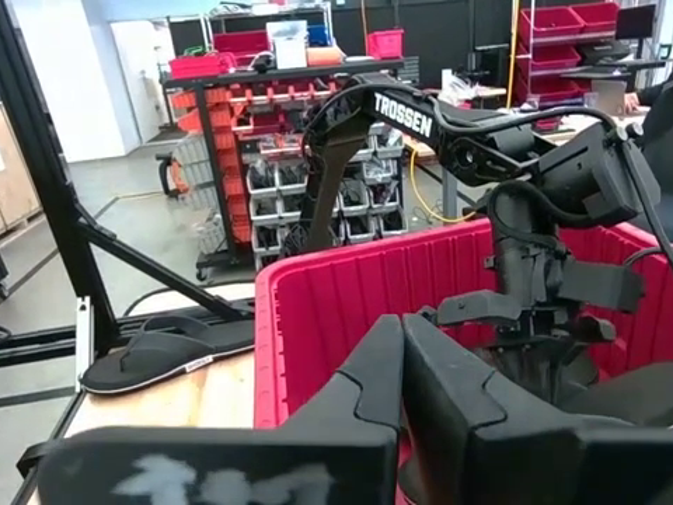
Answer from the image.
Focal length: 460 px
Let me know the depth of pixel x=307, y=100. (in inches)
89.9 inches.
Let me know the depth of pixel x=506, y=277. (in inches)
14.7 inches.
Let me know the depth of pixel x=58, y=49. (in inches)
207.5 inches.
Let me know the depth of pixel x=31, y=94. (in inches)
25.9 inches.
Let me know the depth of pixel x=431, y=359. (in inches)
3.1 inches.
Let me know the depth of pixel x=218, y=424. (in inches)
24.1 inches.
